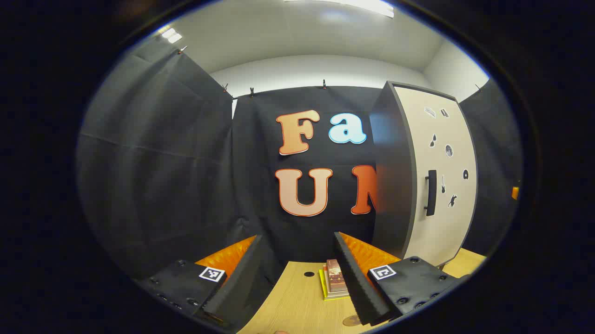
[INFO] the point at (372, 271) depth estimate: 65 millimetres
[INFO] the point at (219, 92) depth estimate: 799 millimetres
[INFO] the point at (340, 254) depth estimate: 111 millimetres
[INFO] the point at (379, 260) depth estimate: 78 millimetres
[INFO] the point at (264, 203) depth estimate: 959 millimetres
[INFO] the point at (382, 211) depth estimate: 584 millimetres
